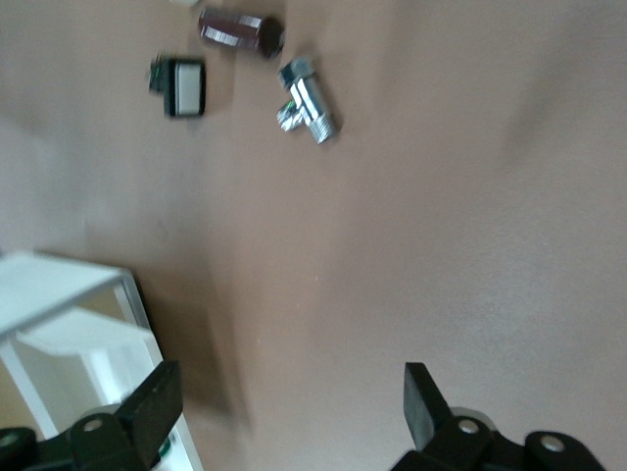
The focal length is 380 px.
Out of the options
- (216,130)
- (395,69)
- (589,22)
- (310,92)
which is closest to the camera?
(589,22)

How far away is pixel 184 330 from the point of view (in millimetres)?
507

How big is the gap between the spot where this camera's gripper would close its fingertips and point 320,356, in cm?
22.1

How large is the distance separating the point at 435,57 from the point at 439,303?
170mm

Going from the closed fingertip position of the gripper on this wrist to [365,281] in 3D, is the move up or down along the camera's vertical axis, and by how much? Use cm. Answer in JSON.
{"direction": "up", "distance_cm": 2.8}

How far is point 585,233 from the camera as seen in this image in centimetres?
21.8

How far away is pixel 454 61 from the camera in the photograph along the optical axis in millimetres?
225

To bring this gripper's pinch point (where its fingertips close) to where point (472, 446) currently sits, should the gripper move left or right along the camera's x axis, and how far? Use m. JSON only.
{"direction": "right", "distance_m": 0.050}

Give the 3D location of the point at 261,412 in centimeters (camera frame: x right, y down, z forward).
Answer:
(-7.0, 21.6, 47.3)

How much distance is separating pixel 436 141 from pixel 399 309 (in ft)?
0.444

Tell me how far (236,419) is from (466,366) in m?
0.348

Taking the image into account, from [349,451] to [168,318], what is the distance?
289 mm

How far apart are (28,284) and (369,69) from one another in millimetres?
536

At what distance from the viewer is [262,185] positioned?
34.1 centimetres

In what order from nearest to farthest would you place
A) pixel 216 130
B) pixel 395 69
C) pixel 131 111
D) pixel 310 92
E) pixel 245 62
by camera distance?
1. pixel 395 69
2. pixel 310 92
3. pixel 245 62
4. pixel 216 130
5. pixel 131 111

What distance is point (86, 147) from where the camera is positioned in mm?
481

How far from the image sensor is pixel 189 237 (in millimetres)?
428

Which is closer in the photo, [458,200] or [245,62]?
[458,200]

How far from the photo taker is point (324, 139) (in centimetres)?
27.5

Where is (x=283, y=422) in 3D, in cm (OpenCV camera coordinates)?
(-4.0, 21.9, 45.4)

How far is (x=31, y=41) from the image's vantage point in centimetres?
46.6

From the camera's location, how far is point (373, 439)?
37.7 centimetres

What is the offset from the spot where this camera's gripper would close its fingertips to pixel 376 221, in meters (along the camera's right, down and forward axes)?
(0.056, -0.076, 0.126)

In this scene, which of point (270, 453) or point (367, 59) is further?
point (270, 453)

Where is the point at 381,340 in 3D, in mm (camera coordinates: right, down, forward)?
(56, 87, 328)

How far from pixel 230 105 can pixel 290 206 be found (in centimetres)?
10.2
